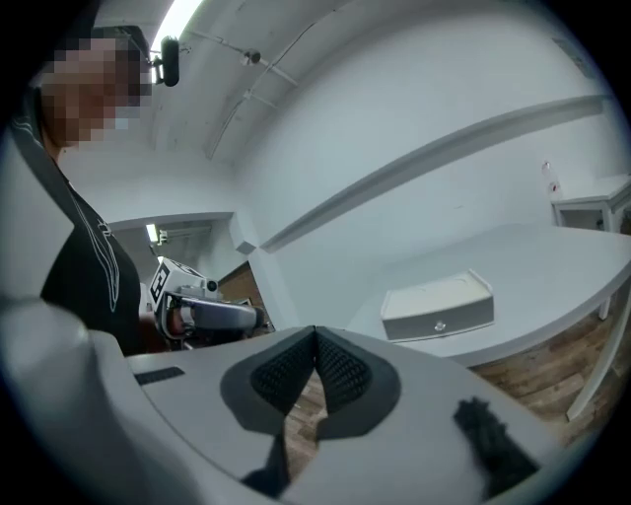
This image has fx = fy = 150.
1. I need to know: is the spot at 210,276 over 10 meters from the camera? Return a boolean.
False
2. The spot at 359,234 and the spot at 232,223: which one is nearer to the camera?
The spot at 359,234.
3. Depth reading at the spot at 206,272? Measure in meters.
4.24 meters.
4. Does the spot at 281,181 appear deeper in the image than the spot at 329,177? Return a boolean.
True
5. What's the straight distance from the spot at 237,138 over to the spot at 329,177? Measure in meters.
1.71 meters.
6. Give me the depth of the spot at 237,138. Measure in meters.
1.74 meters.
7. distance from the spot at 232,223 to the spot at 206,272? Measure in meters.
3.35 meters.
